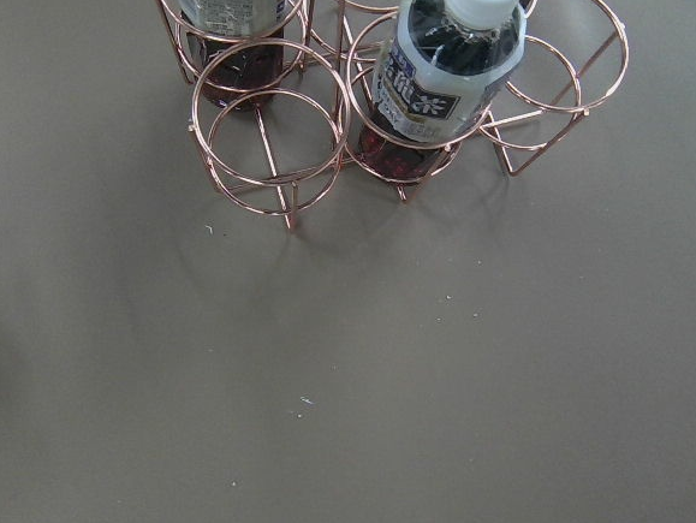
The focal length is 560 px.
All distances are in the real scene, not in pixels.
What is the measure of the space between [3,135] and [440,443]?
37.6cm

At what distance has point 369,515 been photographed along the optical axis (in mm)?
372

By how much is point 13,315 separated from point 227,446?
0.553ft

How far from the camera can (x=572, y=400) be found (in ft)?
1.316

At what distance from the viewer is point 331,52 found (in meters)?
0.396

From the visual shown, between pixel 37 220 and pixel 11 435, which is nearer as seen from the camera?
pixel 11 435

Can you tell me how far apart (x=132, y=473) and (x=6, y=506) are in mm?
80

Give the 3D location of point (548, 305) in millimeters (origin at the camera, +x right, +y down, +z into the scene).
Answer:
(147, 33, 413)

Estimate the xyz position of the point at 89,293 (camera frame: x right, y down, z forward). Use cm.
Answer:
(-17.6, 2.2, 37.9)

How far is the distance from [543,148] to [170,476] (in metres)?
0.327

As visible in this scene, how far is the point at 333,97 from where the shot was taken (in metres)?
0.425

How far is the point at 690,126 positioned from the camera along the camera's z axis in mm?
454

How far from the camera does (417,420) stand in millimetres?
387

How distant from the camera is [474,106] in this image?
27.0 cm

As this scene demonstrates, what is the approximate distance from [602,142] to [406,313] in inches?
8.25

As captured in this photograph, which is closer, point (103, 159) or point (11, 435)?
point (11, 435)

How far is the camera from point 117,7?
420 millimetres

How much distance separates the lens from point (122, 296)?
38.1 cm

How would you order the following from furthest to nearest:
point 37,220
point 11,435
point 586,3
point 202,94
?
1. point 586,3
2. point 202,94
3. point 37,220
4. point 11,435

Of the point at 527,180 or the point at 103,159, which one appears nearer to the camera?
the point at 103,159

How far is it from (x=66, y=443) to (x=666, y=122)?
1.653 ft

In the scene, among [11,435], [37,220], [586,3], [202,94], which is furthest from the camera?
[586,3]

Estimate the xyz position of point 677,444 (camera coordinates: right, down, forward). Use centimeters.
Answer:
(23.6, 13.1, 40.3)
